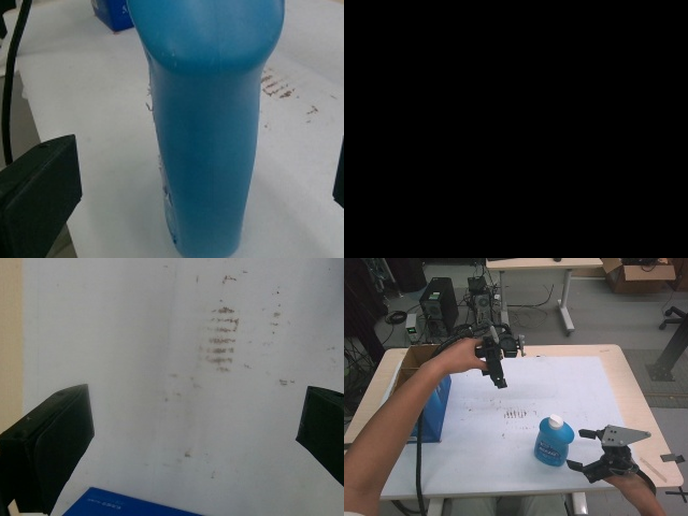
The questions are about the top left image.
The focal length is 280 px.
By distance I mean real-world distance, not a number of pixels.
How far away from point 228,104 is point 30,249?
0.067 meters

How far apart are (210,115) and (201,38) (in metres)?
0.026

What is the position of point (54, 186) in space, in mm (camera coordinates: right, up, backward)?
(-33, -16, -78)

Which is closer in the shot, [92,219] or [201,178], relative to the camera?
[201,178]

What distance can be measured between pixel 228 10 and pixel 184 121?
38 millimetres

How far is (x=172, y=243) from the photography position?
0.613 feet

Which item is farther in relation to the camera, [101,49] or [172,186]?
[101,49]

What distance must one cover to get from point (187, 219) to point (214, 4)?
0.100 m

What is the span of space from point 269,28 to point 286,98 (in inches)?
8.96

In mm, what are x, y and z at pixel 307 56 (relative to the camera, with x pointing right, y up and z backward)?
(171, 91, -343)

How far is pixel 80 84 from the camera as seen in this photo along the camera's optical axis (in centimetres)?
33.7

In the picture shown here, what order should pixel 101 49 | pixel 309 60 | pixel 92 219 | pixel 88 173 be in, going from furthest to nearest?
pixel 101 49, pixel 309 60, pixel 88 173, pixel 92 219

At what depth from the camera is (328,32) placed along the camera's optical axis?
385mm

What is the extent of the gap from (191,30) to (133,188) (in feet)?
0.552

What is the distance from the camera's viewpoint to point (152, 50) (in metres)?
0.081

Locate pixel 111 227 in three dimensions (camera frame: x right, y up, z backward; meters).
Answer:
(-0.043, -0.071, -0.199)

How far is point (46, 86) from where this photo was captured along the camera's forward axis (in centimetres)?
34.2

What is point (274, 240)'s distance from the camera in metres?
0.181

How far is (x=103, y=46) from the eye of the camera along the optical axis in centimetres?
40.4

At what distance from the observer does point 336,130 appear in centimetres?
24.7

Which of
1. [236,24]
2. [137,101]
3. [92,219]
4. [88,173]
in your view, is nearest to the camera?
[236,24]

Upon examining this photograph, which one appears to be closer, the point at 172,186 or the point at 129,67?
the point at 172,186

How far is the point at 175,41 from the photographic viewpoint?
0.076 meters
